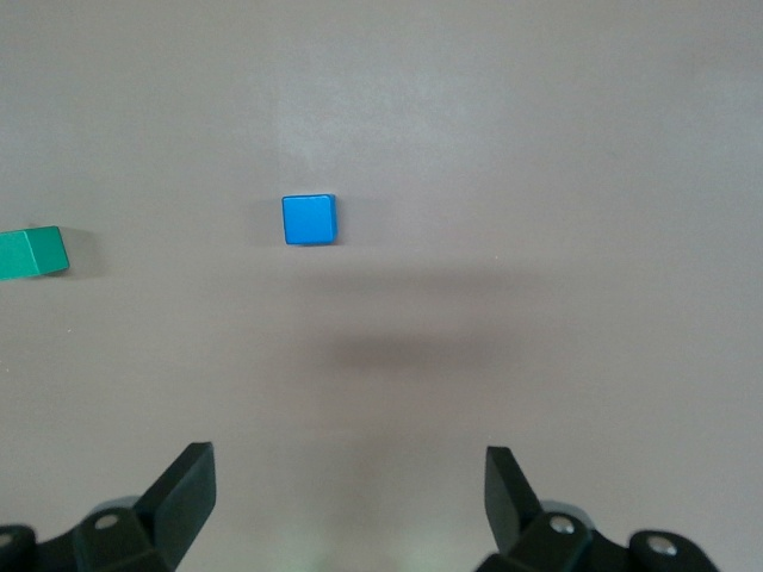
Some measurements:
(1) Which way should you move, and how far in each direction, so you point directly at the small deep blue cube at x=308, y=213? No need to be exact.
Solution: left by 6 centimetres and up by 10 centimetres
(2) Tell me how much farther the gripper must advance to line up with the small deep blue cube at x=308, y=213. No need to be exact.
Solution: 33 centimetres
